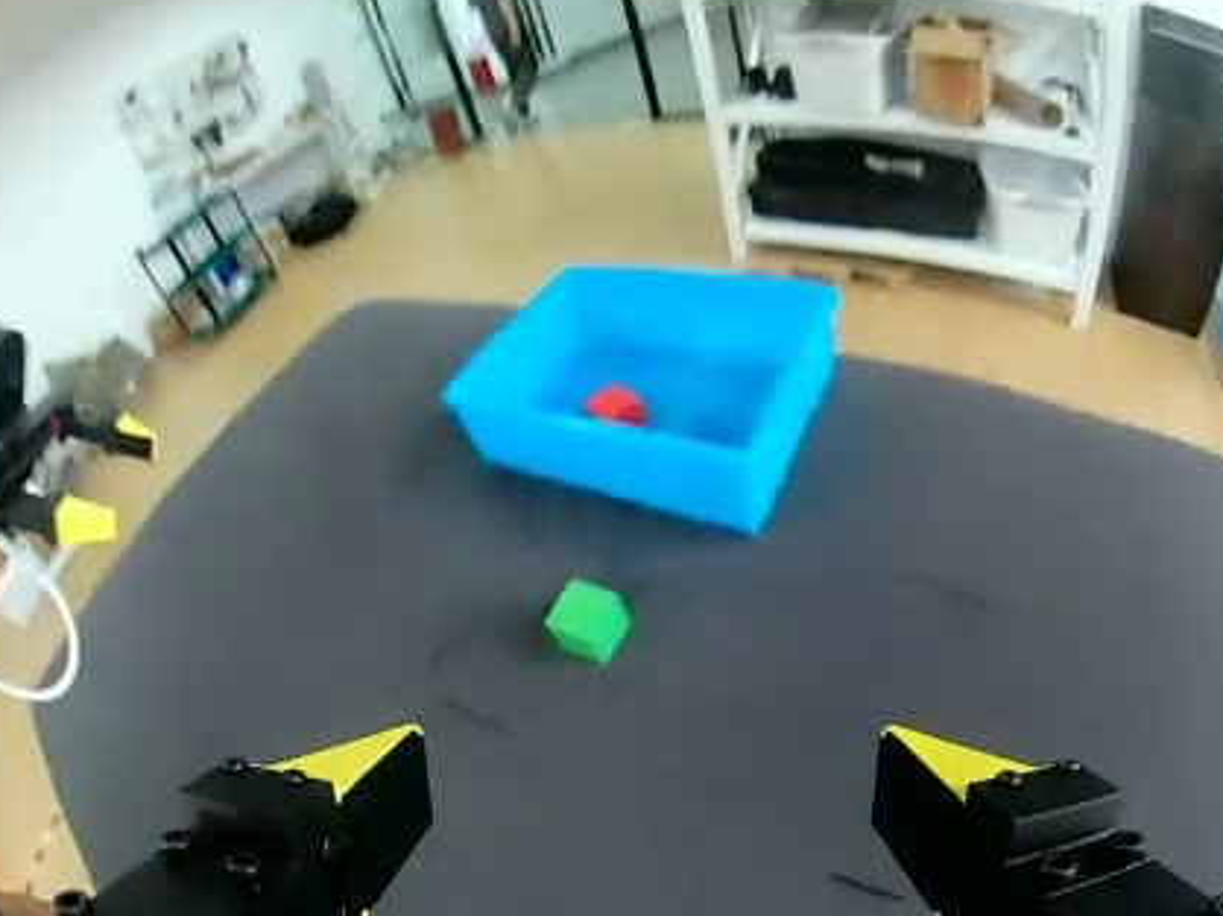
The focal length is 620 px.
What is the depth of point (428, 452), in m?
0.468
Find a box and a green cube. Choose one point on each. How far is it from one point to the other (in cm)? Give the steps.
Box: pixel (621, 463), depth: about 36.8 cm
Green cube: pixel (583, 618), depth: about 31.9 cm
Difference across the image: about 8.7 cm
Depth difference = 36.8 - 31.9 = 4.9 cm
Distance = sqrt(difference across the image^2 + depth difference^2) = sqrt(8.7^2 + 4.9^2) = 10.0 cm
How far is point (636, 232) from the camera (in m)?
2.171
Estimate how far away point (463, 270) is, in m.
2.293
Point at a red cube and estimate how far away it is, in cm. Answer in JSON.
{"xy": [621, 402], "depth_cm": 40.9}
